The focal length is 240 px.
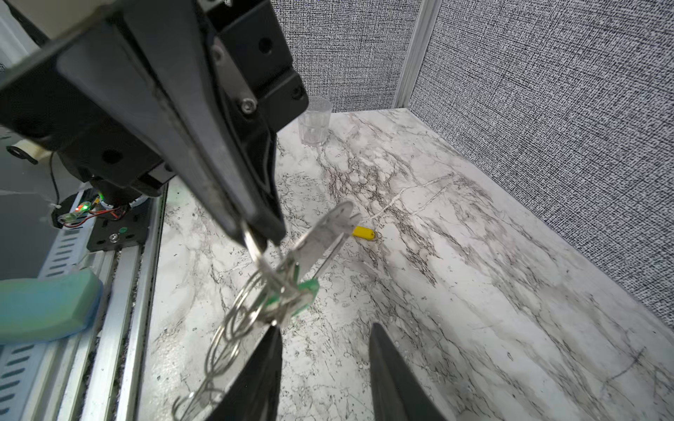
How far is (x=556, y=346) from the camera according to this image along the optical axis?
0.319 meters

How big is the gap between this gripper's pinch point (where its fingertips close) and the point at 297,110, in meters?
0.105

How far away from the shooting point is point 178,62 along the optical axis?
0.219 feet

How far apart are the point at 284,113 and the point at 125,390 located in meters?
0.315

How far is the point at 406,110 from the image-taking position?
802 mm

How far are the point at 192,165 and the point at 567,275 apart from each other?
57.3cm

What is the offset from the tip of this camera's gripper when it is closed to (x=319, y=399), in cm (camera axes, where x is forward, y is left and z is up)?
(16.0, 0.6, -14.9)

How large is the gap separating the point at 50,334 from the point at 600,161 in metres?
0.843

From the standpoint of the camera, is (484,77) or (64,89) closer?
(64,89)

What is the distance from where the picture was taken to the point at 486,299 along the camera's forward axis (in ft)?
1.168

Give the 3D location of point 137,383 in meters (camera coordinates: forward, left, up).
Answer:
(0.251, 0.201, -0.182)

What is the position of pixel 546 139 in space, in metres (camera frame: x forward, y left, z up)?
(0.499, -0.466, 0.123)

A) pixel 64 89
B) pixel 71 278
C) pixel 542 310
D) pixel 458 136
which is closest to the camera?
pixel 64 89

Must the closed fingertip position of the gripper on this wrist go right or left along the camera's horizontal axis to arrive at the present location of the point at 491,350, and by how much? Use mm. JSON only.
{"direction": "right", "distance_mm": 216}

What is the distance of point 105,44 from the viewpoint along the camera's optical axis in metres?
0.071

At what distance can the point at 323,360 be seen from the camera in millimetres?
280

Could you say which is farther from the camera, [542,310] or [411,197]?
[411,197]

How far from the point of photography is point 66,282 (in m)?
0.275

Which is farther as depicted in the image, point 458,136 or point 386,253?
point 458,136

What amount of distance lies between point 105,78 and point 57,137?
0.038m

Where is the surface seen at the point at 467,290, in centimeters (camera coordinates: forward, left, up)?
(36.3, -21.7, -12.8)

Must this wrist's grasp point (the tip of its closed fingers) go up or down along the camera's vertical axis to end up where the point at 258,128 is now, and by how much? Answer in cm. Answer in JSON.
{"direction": "up", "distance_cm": 8.2}

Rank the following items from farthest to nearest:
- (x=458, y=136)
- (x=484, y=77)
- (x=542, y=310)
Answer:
(x=458, y=136) → (x=484, y=77) → (x=542, y=310)

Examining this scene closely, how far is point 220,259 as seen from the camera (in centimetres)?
35.5

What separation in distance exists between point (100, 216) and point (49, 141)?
385 mm

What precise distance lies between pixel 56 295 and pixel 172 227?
0.470 ft

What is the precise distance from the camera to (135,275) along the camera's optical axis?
327 millimetres
